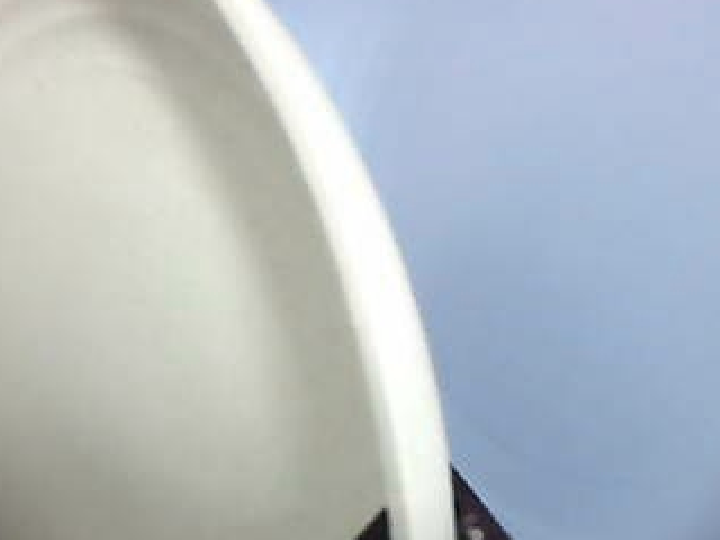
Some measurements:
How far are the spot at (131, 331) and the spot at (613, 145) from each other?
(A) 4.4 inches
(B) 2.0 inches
A
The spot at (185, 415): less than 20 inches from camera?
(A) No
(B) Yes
B
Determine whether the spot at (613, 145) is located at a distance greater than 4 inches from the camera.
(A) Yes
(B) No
A
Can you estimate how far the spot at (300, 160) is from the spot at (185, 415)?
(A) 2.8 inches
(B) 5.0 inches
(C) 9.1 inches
A
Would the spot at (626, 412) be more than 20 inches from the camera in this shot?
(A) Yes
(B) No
B
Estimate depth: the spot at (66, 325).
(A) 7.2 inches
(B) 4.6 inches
A
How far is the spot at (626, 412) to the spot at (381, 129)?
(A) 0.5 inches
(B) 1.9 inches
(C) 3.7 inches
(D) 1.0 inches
C
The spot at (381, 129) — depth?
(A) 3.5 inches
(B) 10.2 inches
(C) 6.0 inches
B
